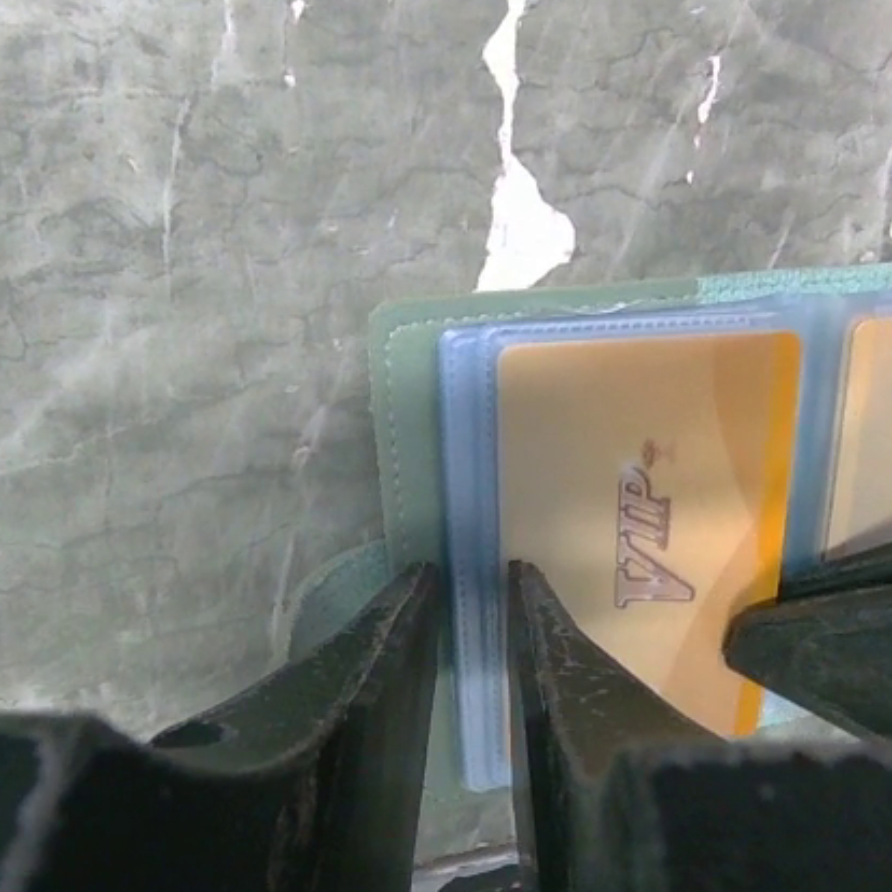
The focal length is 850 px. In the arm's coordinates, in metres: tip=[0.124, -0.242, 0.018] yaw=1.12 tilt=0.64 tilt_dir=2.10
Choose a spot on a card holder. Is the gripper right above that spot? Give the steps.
Card holder: pixel (470, 455)
Where the gripper would land: (497, 572)
Gap right in the picture ≈ -0.005 m
Gap up in the picture ≈ 0.023 m
Picture right, in the arm's axes = (cos(yaw), sin(yaw)) = (cos(1.12), sin(1.12)) = (0.436, 0.900)
Picture up, in the arm's axes = (-sin(yaw), cos(yaw)) = (-0.900, 0.436)
Move = gap right * picture right + gap up * picture up = -0.005 * (0.436, 0.900) + 0.023 * (-0.900, 0.436) = (-0.023, 0.006) m
New position = tip + move = (0.124, -0.242) + (-0.023, 0.006) = (0.101, -0.236) m
Length of the move = sqrt((-0.023)^2 + 0.006^2) = 0.024 m
Lined up (within 0.02 m)? 0.024 >= 0.02, so no
